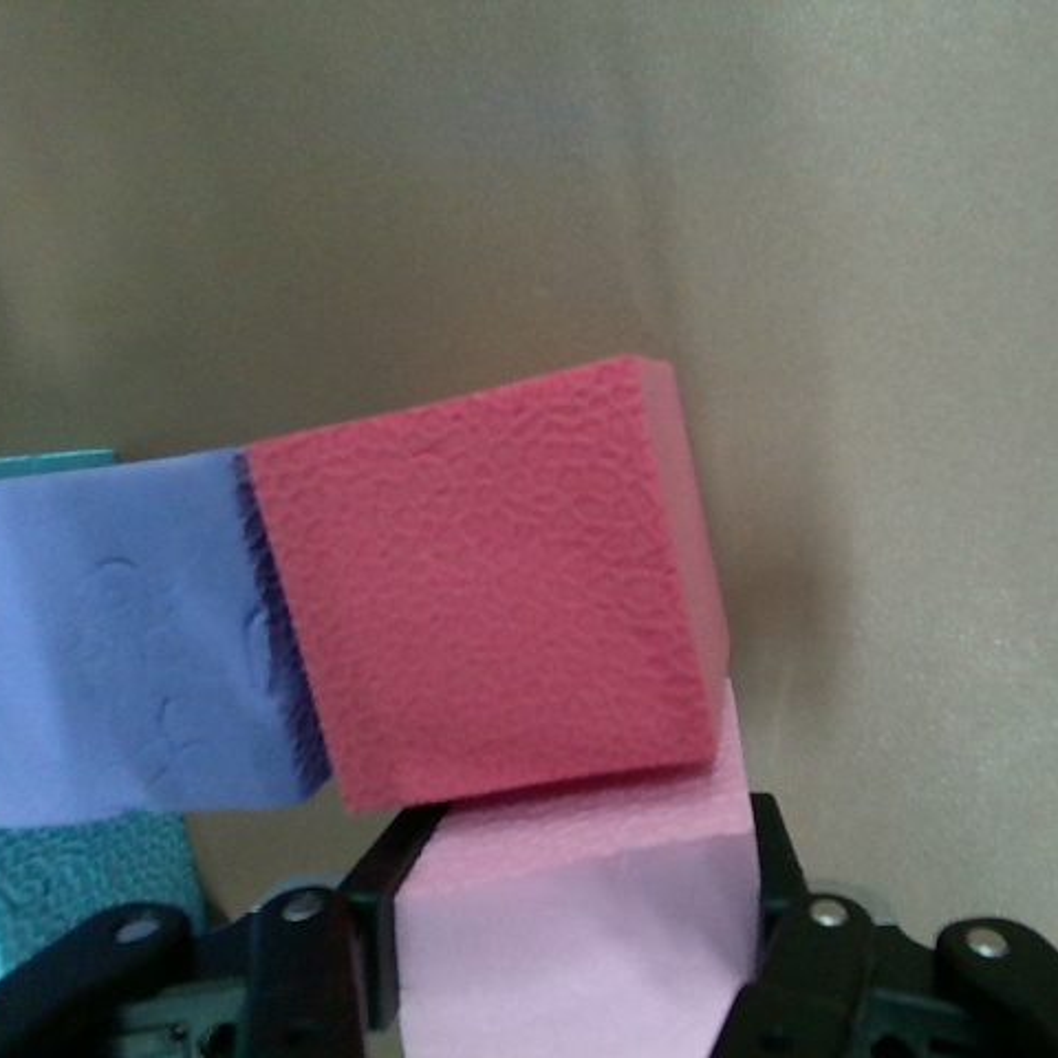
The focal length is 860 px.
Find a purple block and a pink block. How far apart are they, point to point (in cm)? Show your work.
Purple block: pixel (102, 640), depth ≈ 13.4 cm
Pink block: pixel (576, 924), depth ≈ 12.4 cm
Offset in the image plane ≈ 8.6 cm
Depth offset = 13.4 - 12.4 = 1.0 cm
Distance = sqrt(offset in the image plane^2 + depth offset^2) = sqrt(8.6^2 + 1.0^2) = 8.7 cm
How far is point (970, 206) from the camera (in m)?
0.160
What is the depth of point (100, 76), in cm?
17.7
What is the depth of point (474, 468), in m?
0.120
